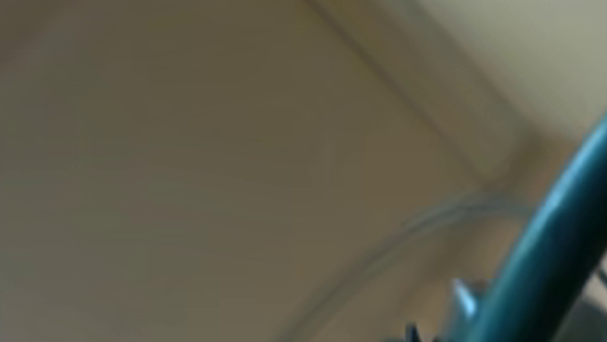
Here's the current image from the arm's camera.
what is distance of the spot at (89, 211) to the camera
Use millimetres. 925 millimetres
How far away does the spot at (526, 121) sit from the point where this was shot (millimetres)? 1105 millimetres
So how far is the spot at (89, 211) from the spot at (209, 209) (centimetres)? 13.9 centimetres
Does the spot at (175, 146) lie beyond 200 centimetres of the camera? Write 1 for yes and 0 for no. 0
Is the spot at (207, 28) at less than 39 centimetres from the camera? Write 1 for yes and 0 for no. 0
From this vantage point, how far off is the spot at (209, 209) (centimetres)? 96.9 centimetres
